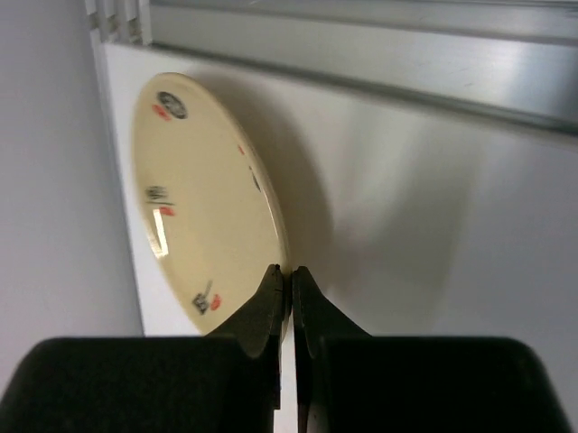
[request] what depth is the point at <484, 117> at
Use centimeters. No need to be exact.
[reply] 10
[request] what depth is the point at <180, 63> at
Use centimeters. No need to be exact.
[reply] 18
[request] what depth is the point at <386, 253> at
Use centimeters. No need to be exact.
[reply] 14
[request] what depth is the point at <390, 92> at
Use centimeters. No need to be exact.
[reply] 12
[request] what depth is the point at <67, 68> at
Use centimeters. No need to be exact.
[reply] 28
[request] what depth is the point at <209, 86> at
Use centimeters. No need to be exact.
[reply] 17
